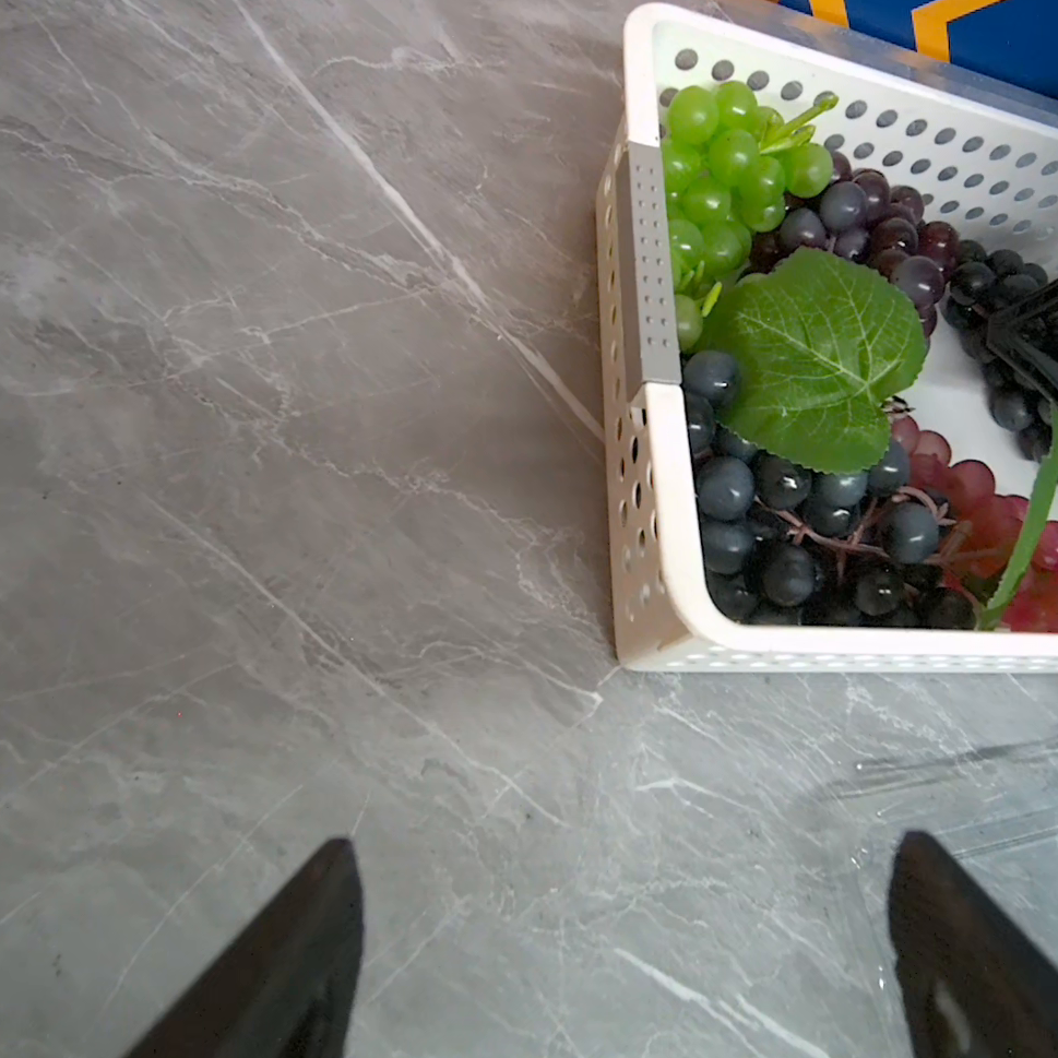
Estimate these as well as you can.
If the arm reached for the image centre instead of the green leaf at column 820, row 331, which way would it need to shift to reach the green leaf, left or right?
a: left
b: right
b
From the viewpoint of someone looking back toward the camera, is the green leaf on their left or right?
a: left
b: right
a
